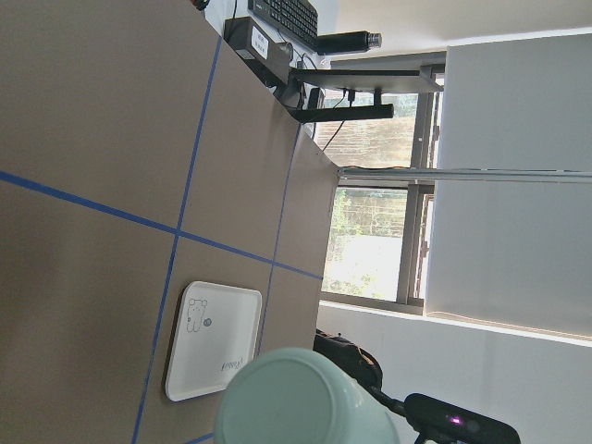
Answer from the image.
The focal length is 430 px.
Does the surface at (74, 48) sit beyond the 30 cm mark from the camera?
yes
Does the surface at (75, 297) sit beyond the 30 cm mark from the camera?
yes
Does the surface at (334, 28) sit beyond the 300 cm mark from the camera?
no
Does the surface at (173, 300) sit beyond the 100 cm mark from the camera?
no
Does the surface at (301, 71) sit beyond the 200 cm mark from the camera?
no
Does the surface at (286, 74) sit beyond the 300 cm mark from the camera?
no
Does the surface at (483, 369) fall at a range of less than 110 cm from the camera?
no
